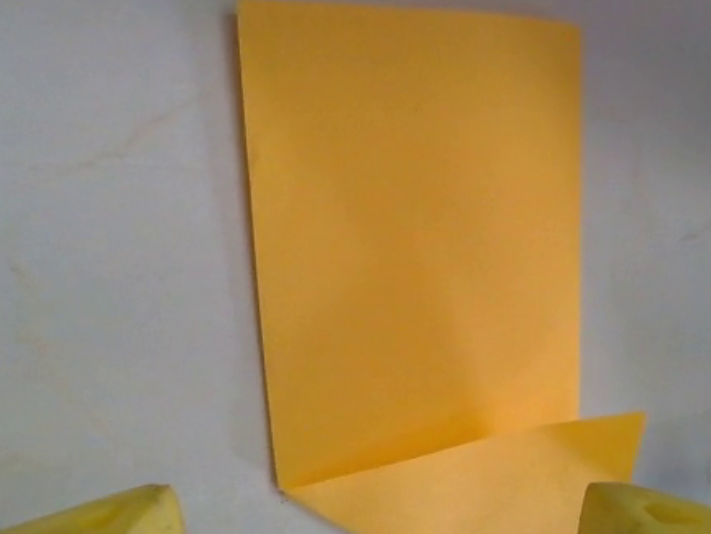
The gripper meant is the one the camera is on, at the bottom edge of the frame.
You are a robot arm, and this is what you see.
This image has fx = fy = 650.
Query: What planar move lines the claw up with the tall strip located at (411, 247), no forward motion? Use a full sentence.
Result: Getting the TCP in line with the tall strip located at (411, 247) takes 0.8 cm to the right and 1.2 cm up.
